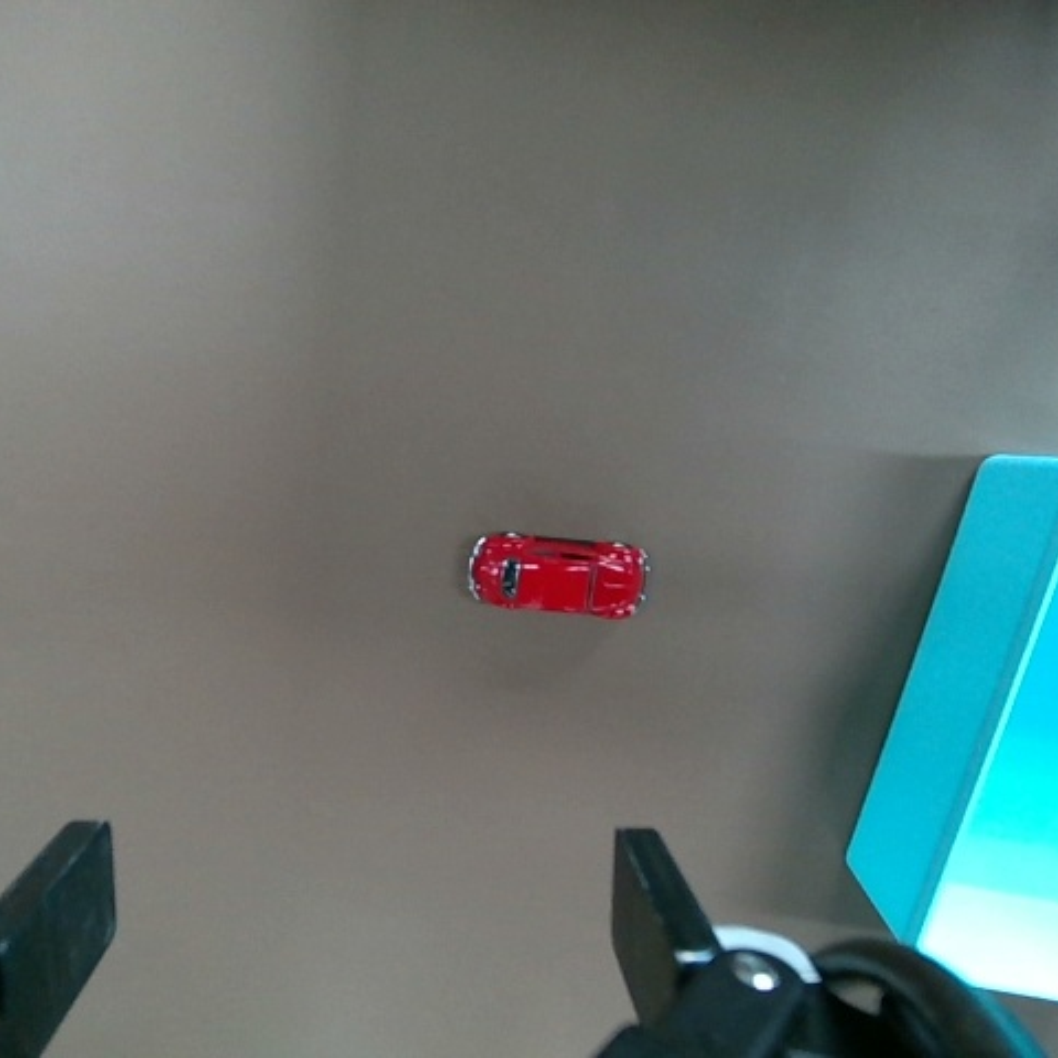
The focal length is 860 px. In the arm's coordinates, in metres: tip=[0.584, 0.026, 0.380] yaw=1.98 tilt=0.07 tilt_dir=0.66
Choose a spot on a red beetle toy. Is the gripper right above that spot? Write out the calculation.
Red beetle toy: pixel (556, 574)
Where the gripper would land: (392, 519)
Error right in the image ≈ 0.098 m
Error up in the image ≈ -0.030 m
Image right, in the arm's axes = (cos(yaw), sin(yaw)) = (cos(1.98), sin(1.98)) = (-0.398, 0.917)
Image up, in the arm's axes = (-sin(yaw), cos(yaw)) = (-0.917, -0.398)
Move = error right × image right + error up × image up = 0.098 × (-0.398, 0.917) + (-0.030) × (-0.917, -0.398) = (-0.011, 0.102) m
Goal = tip + move = (0.584, 0.026) + (-0.011, 0.102) = (0.573, 0.128) m
Distance to move = √((-0.011)² + 0.102²) = 0.103 m
Lined up (within 0.02 m)? 0.103 ≥ 0.02, so no
